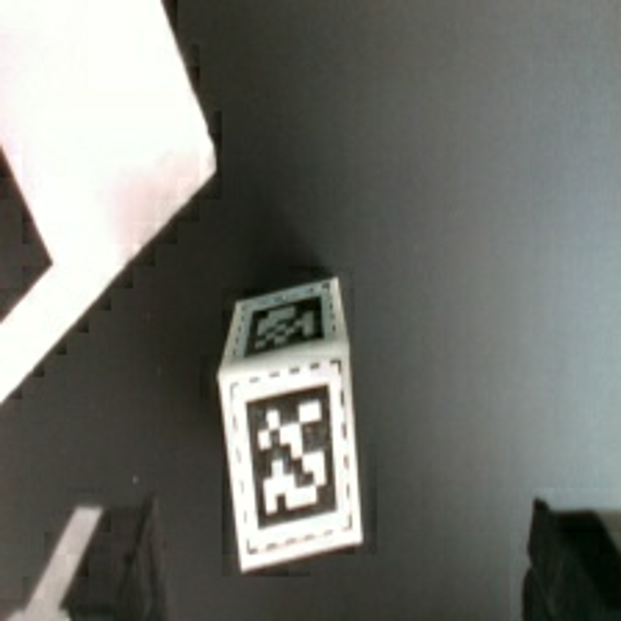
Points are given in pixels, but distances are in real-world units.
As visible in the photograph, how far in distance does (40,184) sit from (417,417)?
4.61 inches

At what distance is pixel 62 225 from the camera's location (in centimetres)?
12.5

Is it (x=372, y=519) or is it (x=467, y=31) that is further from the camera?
(x=372, y=519)

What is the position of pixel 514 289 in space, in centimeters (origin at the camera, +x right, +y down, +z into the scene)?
(6.0, -0.3, 13.3)

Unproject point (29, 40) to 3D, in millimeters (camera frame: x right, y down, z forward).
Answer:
(-76, -40, 116)

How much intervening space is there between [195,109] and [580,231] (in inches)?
4.48

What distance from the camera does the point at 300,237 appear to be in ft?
0.421

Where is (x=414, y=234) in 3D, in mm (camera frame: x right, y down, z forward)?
(29, -12, 129)

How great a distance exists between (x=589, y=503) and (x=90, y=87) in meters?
0.170

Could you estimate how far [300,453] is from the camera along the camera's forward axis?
107mm

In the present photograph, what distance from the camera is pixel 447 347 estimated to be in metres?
0.135

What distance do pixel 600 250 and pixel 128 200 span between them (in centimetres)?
13.9

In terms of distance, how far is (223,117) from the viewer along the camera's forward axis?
0.122 m

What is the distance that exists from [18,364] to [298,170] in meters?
0.090

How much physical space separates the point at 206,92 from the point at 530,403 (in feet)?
0.368

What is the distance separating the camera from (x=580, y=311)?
5.32 inches

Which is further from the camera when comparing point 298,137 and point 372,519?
point 372,519

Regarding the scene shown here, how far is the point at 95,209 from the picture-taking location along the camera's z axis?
124 mm

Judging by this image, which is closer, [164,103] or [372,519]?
[164,103]

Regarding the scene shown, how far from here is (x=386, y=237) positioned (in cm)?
12.9

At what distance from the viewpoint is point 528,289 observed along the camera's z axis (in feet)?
0.437
